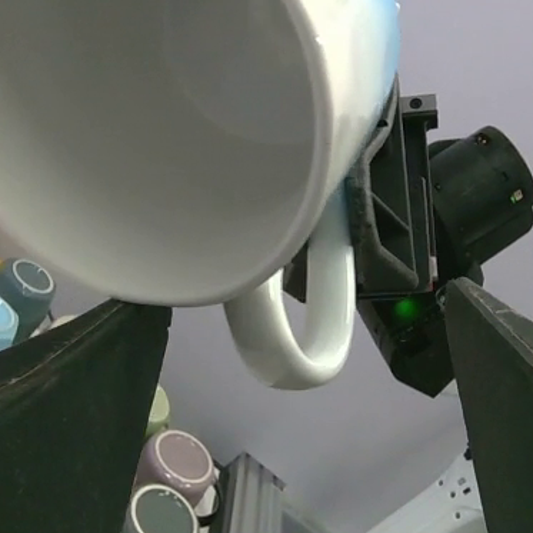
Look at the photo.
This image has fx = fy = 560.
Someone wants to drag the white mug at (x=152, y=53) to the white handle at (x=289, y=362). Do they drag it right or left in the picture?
Right.
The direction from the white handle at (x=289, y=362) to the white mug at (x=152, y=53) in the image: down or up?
Up.
